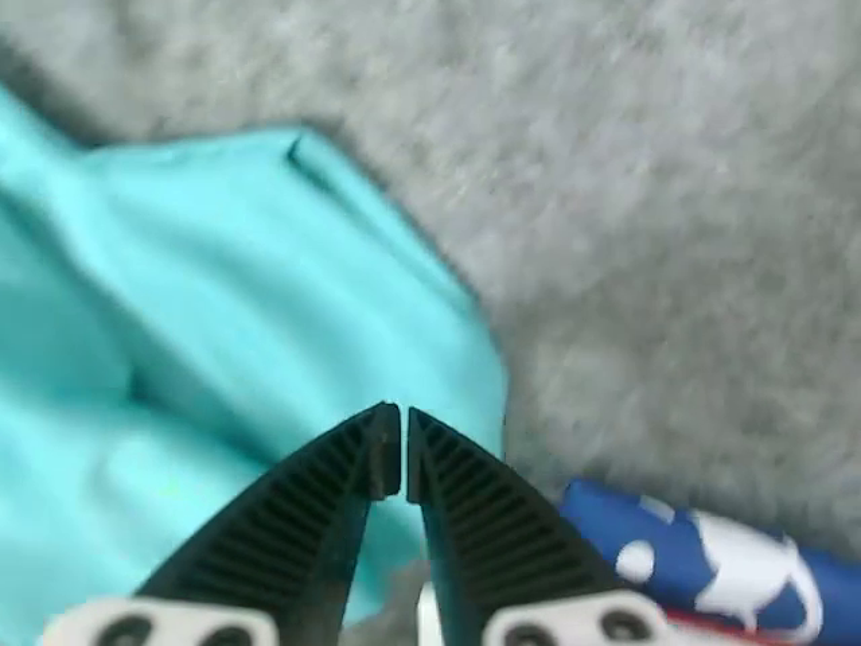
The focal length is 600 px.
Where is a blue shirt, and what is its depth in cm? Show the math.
Pixel: (700, 552)
Opposite edges: (697, 615), (727, 520)
Span in the image = √((727 - 697)² + (615 - 520)²) = 100 px
Physical span ≈ 2.6 cm
Depth = focal length × physical span / span in the image = 600 × 2.6 / 100 = 15.6 cm
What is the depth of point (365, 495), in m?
0.11
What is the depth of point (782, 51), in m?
0.12
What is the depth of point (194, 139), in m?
0.13
